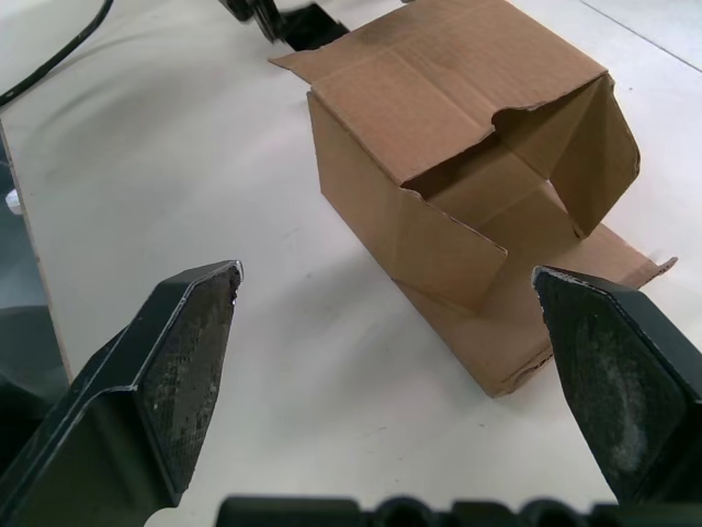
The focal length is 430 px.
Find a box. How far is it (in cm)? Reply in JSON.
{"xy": [480, 198], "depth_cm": 21.2}
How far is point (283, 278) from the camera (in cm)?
19.3
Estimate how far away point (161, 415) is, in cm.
6.3
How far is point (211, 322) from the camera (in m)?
0.082
